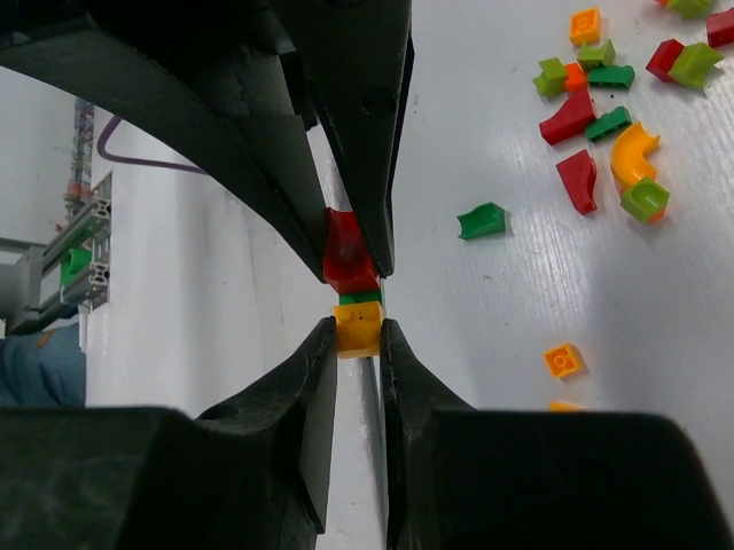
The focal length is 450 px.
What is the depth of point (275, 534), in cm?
7.0
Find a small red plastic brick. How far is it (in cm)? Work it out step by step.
Pixel: (577, 114)
Opposite edges: (560, 108), (583, 132)
Apparent size = sqrt((583 - 560)**2 + (132 - 108)**2) = 33 px
Actual size ~ 2.1 cm
Depth = focal length * actual size / apparent size = 450 * 2.1 / 33 = 28.6 cm
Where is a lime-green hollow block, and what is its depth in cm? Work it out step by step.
Pixel: (696, 60)
Opposite edges: (680, 54), (708, 74)
Apparent size = sqrt((708 - 680)**2 + (74 - 54)**2) = 34 px
Actual size ~ 1.8 cm
Depth = focal length * actual size / apparent size = 450 * 1.8 / 34 = 23.8 cm
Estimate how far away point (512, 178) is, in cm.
30.7
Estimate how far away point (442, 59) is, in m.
0.361
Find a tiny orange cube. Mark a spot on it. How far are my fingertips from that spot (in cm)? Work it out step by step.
Where the fingertips would meet: pixel (359, 328), depth ~ 14.9 cm
Tiny orange cube: pixel (585, 22), depth ~ 28.1 cm
Forward = object depth - fingertip depth = 28.1 - 14.9 = 13.2 cm
Right of the fingertips ~ 13.7 cm
Down from the fingertips ~ -17.6 cm
Straight-line distance = sqrt(forward**2 + right**2 + down**2) = sqrt(13.2**2 + 13.7**2 + (-17.6)**2) = 25.9 cm
